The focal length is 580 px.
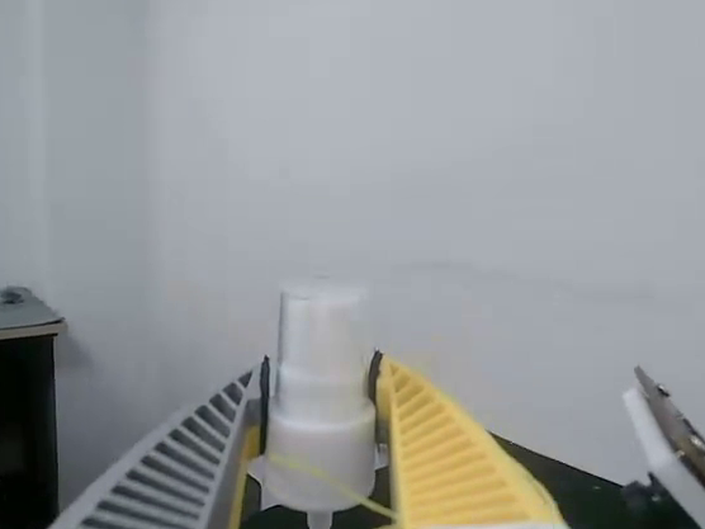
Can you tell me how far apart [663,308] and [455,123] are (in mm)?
303

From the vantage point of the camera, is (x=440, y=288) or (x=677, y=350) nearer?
(x=677, y=350)

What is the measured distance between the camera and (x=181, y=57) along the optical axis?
1.087 metres

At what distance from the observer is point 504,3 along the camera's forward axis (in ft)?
2.081

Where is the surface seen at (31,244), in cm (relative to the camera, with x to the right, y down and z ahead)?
(-68.8, -4.3, 121.7)

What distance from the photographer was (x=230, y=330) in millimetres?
1065

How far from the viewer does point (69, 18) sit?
114.0cm

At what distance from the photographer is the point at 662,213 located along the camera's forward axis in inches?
21.36

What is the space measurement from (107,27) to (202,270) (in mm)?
534

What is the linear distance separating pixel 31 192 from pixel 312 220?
2.278 ft

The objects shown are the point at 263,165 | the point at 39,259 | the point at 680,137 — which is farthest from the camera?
the point at 39,259

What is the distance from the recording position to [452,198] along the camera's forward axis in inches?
27.67

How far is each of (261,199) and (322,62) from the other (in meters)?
0.247

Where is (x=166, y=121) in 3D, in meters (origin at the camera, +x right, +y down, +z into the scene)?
(-0.372, -0.287, 1.149)

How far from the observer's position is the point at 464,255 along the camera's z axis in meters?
0.696

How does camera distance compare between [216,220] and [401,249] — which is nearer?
[401,249]

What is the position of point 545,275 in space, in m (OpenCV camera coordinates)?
(0.208, 0.012, 0.626)

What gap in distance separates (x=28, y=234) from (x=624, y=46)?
1160 mm

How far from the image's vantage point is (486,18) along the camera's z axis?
2.134 ft

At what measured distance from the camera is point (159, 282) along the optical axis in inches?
48.70

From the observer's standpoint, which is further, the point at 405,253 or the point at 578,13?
the point at 405,253

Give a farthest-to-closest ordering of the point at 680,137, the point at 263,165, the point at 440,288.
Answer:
the point at 263,165 > the point at 440,288 > the point at 680,137

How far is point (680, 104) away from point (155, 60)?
38.09 inches
